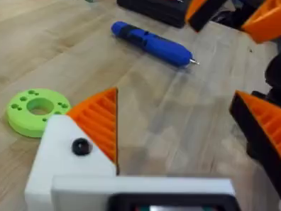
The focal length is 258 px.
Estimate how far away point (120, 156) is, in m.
0.353
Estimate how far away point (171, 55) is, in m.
0.568
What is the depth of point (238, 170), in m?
0.373
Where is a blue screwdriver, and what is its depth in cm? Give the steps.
Location: (152, 43)
Edges: (111, 26), (196, 63)
Size in the image = sqrt((196 - 111)^2 + (63 - 26)^2) = 93 px
True size ≈ 22.3 cm
Distance from the camera = focal length * true size / size in the image = 258 * 22.3 / 93 = 61.9 cm
